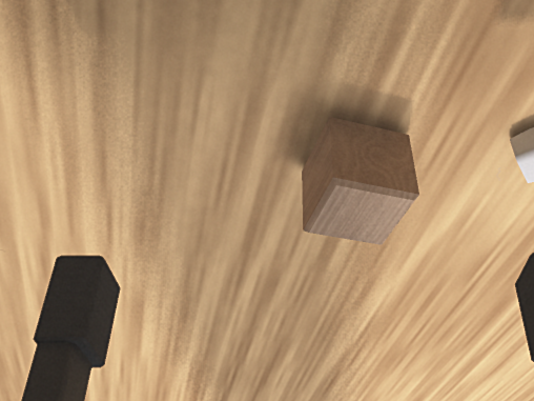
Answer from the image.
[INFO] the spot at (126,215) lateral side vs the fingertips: left
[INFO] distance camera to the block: 15.7 cm
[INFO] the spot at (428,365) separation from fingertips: 19.1 cm
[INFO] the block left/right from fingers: 1.0 cm right
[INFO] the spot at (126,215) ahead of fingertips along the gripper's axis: 4.8 cm
